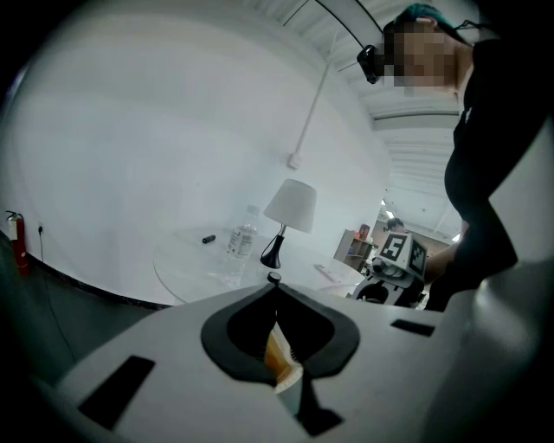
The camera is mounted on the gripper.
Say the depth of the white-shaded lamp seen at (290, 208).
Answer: About 18.3 in from the camera.
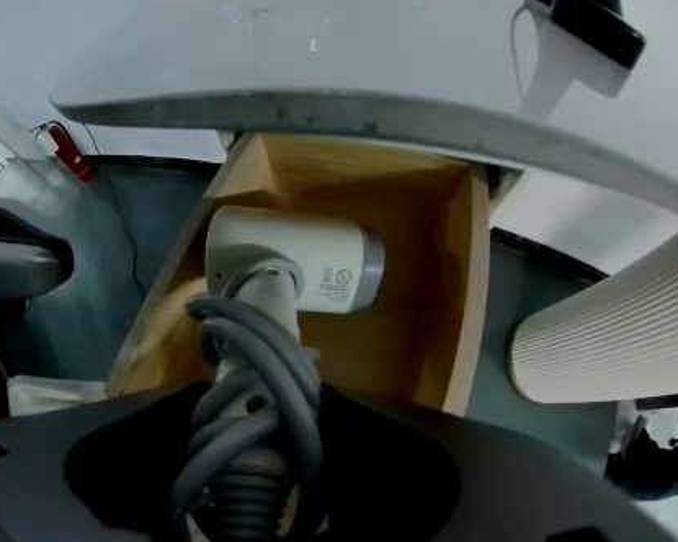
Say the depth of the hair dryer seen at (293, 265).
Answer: About 5.7 in from the camera.
